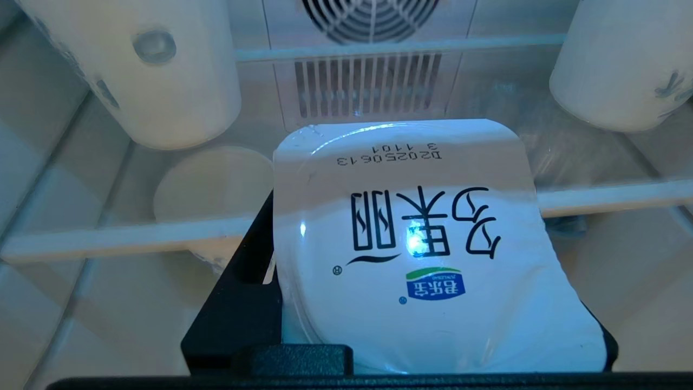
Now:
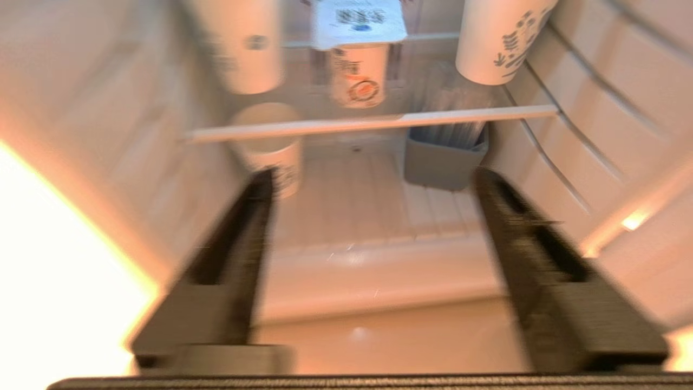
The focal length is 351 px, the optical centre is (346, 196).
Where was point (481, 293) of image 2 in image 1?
out of view
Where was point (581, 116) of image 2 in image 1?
out of view
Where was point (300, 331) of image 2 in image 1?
out of view
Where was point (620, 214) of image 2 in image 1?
out of view
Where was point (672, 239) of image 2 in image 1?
out of view
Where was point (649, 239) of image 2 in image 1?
out of view
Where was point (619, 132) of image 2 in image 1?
out of view
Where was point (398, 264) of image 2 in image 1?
out of view
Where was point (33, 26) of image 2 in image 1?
out of view
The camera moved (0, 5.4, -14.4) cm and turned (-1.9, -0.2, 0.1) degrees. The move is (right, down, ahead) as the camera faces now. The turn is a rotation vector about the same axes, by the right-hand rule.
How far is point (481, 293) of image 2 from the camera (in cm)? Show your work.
Same point in image 1: out of view, so can't triangulate
Estimated depth: about 35.4 cm
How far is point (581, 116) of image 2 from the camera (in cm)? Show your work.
Same point in image 1: out of view, so can't triangulate
Estimated depth: about 24.5 cm
